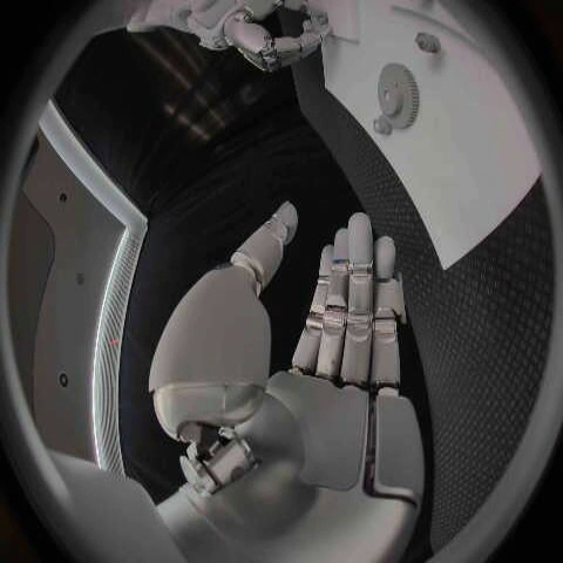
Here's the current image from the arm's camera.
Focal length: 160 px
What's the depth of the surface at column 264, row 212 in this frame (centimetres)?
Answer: About 89.3 cm.
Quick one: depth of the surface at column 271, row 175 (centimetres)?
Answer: Roughly 97.4 cm from the viewpoint.
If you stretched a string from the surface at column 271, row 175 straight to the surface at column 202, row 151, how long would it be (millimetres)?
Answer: Around 788 mm, point to point.
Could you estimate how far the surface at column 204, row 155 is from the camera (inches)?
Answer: That's 47.0 in.
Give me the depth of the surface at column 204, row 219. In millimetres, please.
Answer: 1042 mm from the camera.
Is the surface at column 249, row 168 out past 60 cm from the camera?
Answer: yes
